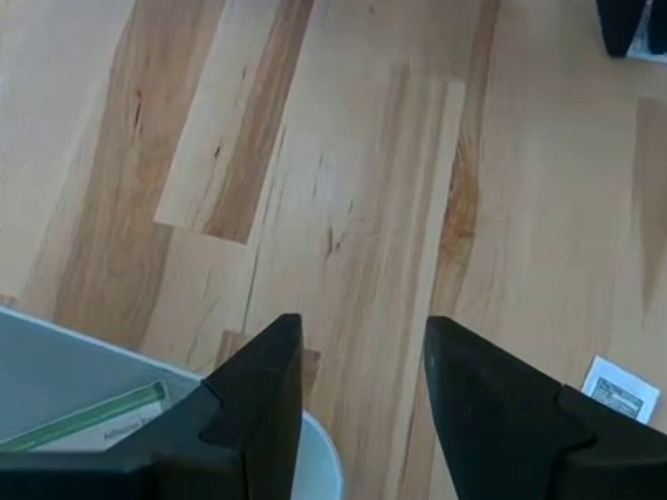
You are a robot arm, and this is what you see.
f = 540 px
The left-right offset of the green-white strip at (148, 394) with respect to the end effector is 8 cm to the left.
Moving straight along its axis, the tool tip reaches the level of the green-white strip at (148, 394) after 9 cm.
